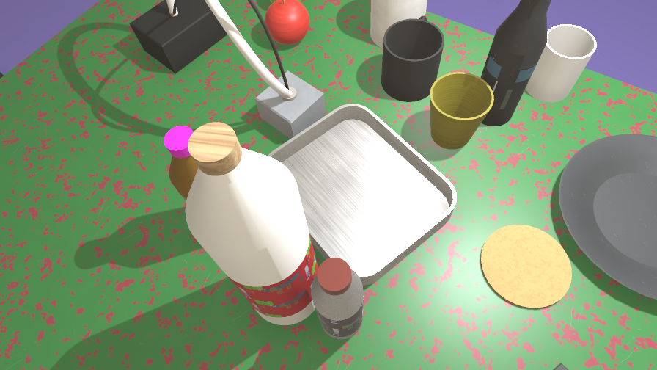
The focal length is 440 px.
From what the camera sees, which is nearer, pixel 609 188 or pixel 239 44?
pixel 239 44

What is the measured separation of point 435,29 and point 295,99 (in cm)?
22.5

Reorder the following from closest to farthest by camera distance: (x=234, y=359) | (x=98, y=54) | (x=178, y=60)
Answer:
(x=234, y=359) → (x=178, y=60) → (x=98, y=54)

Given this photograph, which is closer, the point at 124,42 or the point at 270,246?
the point at 270,246

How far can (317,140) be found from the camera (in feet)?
2.11

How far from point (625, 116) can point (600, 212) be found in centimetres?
17.3

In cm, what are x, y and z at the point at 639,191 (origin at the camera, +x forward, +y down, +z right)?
(56.9, 0.8, 40.2)

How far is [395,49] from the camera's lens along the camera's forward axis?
67.9 cm

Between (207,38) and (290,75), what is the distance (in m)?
0.19

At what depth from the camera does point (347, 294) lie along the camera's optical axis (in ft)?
1.29

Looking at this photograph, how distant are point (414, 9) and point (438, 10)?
1386 mm

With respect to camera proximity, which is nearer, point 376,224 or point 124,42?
point 376,224

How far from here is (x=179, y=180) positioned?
18.13 inches

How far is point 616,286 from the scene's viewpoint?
0.52 m

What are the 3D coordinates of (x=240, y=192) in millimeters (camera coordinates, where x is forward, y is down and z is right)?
(290, 5, -58)

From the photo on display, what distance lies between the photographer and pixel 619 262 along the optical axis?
1.703ft

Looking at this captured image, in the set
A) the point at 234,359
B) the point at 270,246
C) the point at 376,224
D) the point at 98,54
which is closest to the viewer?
the point at 270,246

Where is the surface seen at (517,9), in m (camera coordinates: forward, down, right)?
(0.501, -0.199, 0.215)

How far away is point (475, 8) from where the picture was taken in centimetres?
189.9

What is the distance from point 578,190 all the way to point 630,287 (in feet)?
0.43

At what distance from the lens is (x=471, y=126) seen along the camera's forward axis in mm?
565

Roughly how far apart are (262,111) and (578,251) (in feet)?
1.51

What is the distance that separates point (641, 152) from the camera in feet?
1.92
